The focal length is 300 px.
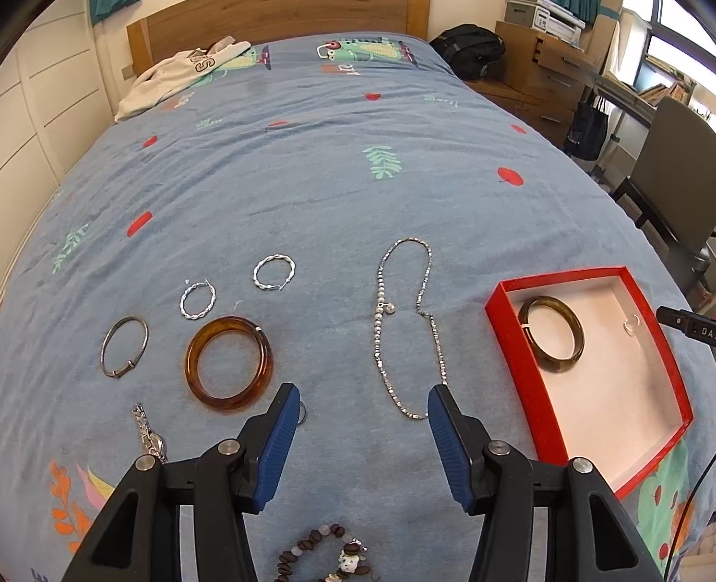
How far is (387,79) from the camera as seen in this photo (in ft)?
2.325

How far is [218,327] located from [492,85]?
66.32 inches

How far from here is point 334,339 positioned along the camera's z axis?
0.226m

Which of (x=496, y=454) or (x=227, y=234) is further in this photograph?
(x=227, y=234)

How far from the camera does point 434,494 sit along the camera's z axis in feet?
0.519

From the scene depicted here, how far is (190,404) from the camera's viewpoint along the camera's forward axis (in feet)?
0.638

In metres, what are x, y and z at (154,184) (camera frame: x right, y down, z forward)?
(-0.329, -0.179, 0.374)

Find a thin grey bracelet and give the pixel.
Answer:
(125, 346)

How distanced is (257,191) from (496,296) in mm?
298

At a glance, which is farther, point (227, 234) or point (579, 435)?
point (227, 234)

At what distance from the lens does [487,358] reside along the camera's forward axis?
214 millimetres

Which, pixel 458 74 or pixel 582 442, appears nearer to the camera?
pixel 582 442

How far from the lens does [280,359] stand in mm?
216

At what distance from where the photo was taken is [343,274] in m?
0.262

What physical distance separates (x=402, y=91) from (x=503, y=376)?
720 mm

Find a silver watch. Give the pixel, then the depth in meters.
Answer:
(149, 436), 0.176 meters

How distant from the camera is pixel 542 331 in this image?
23.3 centimetres

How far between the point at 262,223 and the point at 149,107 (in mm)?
1020

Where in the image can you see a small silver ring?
(632, 323)

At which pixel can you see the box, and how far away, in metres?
[506,333], 0.212 metres

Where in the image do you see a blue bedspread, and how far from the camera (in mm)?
(338,208), 320 mm

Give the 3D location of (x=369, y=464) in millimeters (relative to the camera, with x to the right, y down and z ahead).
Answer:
(8, 115, 173)

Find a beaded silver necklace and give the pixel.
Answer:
(408,323)
